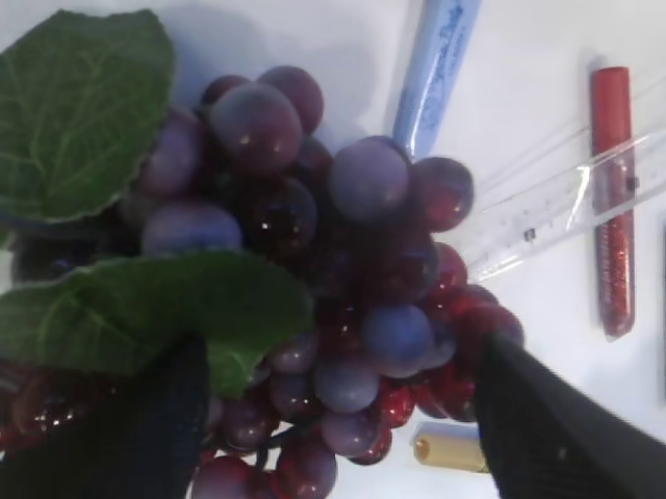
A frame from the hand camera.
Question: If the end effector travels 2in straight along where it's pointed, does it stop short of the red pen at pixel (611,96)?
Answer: Yes.

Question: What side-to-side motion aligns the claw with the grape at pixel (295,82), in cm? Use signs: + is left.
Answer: +1.2

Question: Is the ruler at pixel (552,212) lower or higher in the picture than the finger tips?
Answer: Higher.

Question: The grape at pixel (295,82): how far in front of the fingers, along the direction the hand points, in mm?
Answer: 29

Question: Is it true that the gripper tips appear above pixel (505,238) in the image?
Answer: No.

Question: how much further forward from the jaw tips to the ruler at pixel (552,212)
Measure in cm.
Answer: 9.9

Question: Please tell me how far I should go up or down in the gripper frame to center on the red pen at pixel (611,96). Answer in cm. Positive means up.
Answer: +5.1

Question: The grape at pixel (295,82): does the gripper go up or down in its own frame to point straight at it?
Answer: up

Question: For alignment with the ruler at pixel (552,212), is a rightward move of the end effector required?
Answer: Yes.

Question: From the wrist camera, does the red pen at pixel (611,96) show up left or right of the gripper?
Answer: right

